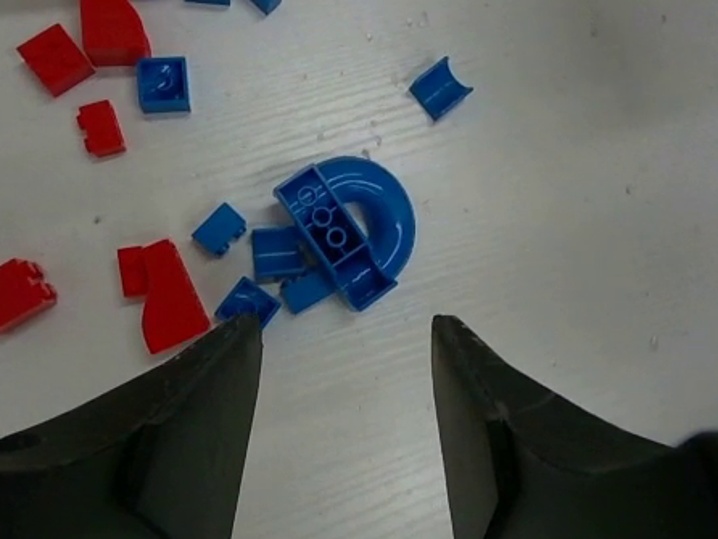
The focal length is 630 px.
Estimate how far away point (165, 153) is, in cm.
21.2
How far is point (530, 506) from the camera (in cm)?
6.2
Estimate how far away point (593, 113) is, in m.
0.244
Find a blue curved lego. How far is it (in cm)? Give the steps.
Location: (437, 89)
Endpoints: (425, 71), (455, 107)
Size in pixels = √((455 - 425)² + (107 - 71)²) = 47 px
Real size ≈ 1.7 cm
Distance = focal length × real size / size in pixels = 630 × 1.7 / 47 = 22.8 cm
